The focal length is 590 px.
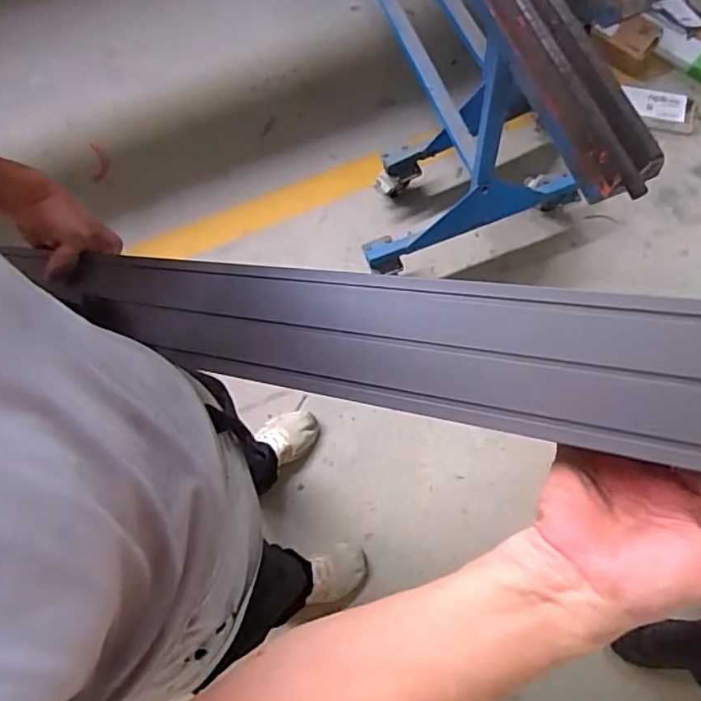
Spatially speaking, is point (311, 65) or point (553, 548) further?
point (311, 65)

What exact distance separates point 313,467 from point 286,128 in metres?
1.094

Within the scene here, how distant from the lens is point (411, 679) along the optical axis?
1.042ft

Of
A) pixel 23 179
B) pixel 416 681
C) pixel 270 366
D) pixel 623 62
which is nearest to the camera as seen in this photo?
pixel 416 681

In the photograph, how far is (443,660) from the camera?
1.048ft

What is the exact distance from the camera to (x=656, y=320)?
12.65 inches

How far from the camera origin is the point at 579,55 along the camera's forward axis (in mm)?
799

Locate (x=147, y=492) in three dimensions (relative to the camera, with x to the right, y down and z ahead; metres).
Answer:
(-0.123, 0.086, 0.375)

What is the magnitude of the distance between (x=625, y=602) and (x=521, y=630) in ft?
0.186

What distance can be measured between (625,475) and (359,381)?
0.186 meters

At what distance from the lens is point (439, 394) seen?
15.28 inches

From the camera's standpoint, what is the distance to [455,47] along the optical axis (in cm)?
195.9

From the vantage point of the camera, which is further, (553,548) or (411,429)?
(411,429)

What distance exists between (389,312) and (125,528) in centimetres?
21.2

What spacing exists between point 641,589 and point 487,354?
0.157 metres

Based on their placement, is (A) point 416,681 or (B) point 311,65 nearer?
(A) point 416,681

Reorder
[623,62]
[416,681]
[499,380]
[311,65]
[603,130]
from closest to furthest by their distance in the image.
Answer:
[416,681]
[499,380]
[603,130]
[623,62]
[311,65]

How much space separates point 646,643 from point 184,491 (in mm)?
1168

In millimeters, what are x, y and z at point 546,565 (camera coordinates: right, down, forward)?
(109, 119, 321)

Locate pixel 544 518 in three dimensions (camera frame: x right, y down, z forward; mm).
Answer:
(114, 98, 340)

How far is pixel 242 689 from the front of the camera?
1.148 feet

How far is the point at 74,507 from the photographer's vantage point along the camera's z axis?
294 mm

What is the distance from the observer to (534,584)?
12.52 inches
